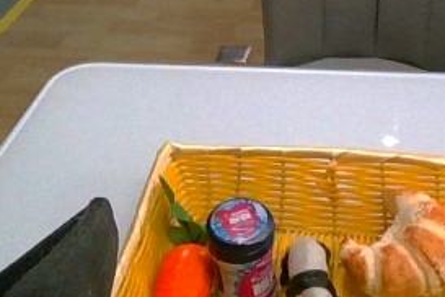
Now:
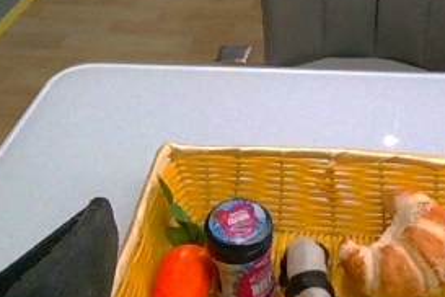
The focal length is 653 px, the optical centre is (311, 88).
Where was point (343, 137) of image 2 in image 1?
[343, 137]
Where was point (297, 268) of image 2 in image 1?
[298, 268]
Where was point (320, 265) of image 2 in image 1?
[321, 264]
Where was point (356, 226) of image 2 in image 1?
[357, 225]
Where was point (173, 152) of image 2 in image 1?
[174, 152]
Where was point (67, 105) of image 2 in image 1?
[68, 104]
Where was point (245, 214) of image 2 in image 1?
[246, 214]
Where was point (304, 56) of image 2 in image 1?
[304, 56]
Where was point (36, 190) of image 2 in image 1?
[37, 189]
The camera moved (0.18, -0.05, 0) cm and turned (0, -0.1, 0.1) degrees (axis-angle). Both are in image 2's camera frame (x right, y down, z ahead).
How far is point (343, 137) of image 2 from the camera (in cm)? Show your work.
Match in image 1: (343, 137)
Lens distortion: small
Corrected for the turn = (343, 137) rotated by (0, 0.1, -0.1) degrees = (344, 137)
Parallax in x = 344 − 343 = 1 px, too small to triangulate
Depth by eye ≈ 69.9 cm
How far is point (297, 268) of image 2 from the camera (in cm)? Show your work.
Match in image 1: (298, 268)
Lens distortion: small
Corrected for the turn = (298, 268) rotated by (0, 0.1, -0.1) degrees = (299, 268)
Parallax in x = 299 − 297 = 2 px, too small to triangulate
Depth by eye ≈ 46.7 cm
